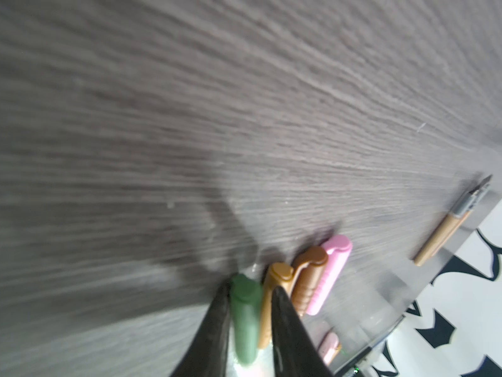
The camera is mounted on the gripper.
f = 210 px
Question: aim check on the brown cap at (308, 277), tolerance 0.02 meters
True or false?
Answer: false

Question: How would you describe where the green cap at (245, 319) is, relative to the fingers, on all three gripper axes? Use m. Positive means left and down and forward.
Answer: 0.001, 0.003, -0.006

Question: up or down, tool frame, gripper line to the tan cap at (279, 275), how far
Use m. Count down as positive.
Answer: -0.007

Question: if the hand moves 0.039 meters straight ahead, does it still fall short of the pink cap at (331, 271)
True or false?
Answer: false

